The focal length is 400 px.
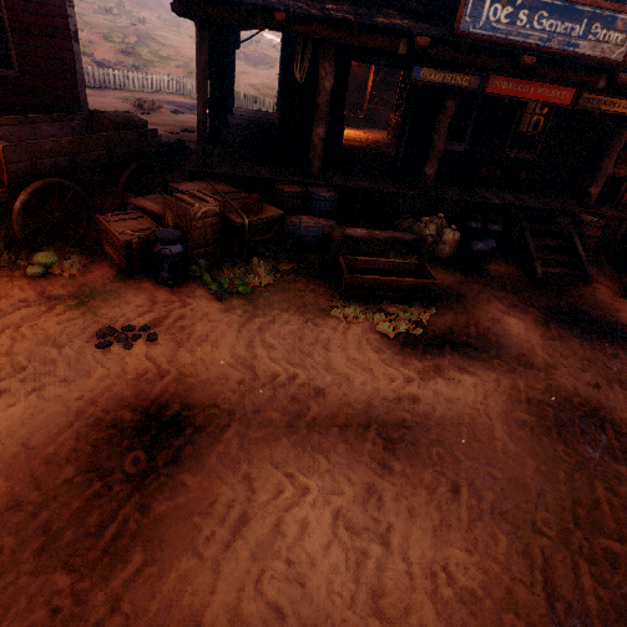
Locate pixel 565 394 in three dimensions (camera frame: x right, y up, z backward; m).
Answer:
(3.15, -1.00, -4.94)

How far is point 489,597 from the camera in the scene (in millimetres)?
2965

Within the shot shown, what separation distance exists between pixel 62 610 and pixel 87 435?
1.38 metres

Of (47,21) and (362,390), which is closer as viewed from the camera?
(362,390)

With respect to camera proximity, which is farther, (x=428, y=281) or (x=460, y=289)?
(x=460, y=289)

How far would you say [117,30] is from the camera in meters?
27.7

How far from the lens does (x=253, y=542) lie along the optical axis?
10.1ft

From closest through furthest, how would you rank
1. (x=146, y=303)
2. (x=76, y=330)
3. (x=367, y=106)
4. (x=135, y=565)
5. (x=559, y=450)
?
(x=135, y=565) → (x=559, y=450) → (x=76, y=330) → (x=146, y=303) → (x=367, y=106)

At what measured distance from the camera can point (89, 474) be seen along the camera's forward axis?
3.39 meters

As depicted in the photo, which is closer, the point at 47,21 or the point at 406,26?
the point at 406,26

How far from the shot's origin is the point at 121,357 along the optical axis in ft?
15.0

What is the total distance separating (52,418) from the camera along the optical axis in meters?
3.80

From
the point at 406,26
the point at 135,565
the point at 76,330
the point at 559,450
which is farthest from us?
the point at 406,26

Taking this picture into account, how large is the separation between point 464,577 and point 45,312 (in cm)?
527

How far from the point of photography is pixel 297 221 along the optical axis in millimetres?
7127

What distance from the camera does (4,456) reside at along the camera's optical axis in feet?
11.2

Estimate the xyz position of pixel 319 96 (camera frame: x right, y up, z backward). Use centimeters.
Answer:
(12, 401, -714)

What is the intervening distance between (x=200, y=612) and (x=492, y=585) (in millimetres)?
2093

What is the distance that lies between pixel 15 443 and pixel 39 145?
4.16 meters

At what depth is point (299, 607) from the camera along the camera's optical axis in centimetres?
278

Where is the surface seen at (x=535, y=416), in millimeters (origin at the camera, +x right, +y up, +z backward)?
(2547, -1173, -4559)

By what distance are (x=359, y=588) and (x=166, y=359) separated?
2.99 meters

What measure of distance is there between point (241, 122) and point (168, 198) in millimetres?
8207
